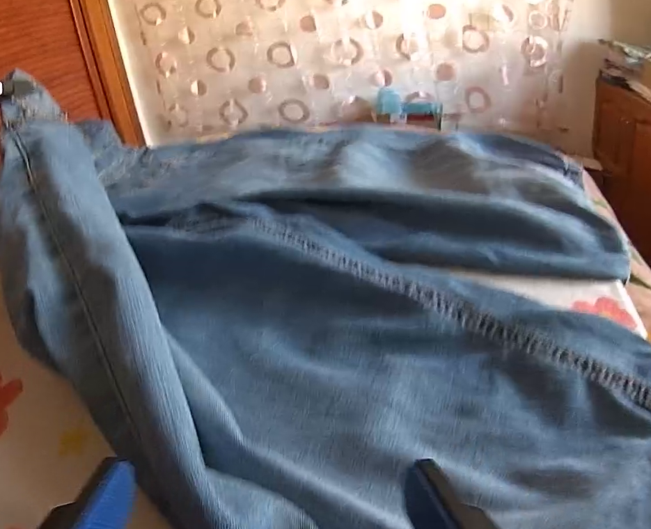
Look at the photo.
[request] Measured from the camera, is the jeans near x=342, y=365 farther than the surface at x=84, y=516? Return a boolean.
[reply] true
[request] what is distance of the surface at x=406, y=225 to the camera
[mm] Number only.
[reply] 281
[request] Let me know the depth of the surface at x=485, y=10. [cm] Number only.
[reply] 166.1
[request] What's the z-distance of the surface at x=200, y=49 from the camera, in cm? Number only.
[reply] 198.7
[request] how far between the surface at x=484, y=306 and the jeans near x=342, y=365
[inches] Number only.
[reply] 3.0
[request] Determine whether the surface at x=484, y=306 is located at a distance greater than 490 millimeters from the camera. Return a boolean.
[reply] false
